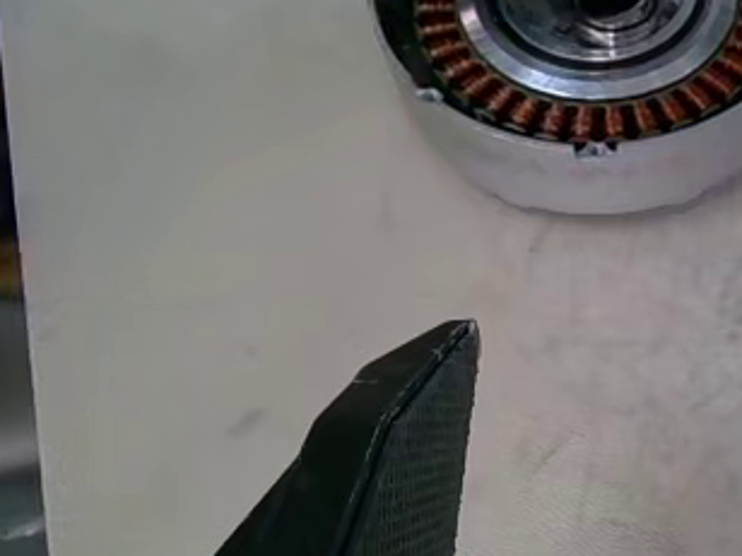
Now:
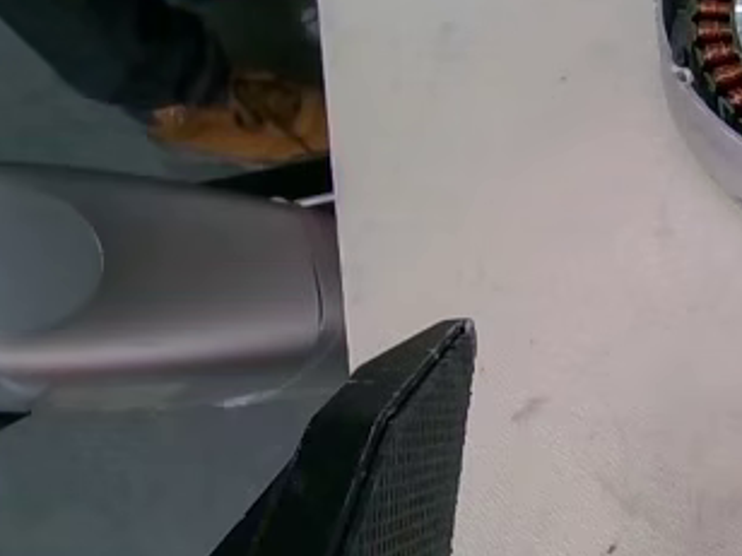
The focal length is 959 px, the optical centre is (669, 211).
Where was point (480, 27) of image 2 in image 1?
[195, 51]
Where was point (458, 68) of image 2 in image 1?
[172, 93]
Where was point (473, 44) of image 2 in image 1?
[188, 68]
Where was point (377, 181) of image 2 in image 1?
[80, 215]
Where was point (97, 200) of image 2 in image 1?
out of view
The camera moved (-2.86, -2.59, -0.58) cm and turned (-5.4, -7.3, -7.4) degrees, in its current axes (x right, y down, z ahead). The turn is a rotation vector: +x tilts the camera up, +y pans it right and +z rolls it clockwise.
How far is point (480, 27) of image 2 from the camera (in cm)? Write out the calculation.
In image 1: (195, 51)
Lens distortion: small
Corrected for the turn = (195, 51) rotated by (5.4, 7.3, 7.4) degrees = (359, -84)
Disparity in x = 359 - 480 = -121 px
Pixels from centre = 359 - 669 = -310 px
Depth = (focal length * move right - pixels from centre * move ahead) / disparity = (959 * (-2.86) - (-310) * (-0.58)) / (-121) = (-2742.74 - 179.8) / (-121) = -2922.54 / (-121) = 24.2 cm
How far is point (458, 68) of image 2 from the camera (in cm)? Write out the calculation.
In image 1: (172, 93)
Lens distortion: small
Corrected for the turn = (172, 93) rotated by (5.4, 7.3, 7.4) degrees = (334, -45)
Disparity in x = 334 - 458 = -124 px
Pixels from centre = 334 - 669 = -335 px
Depth = (focal length * move right - pixels from centre * move ahead) / disparity = (959 * (-2.86) - (-335) * (-0.58)) / (-124) = (-2742.74 - 194.3) / (-124) = -2937.04 / (-124) = 23.7 cm
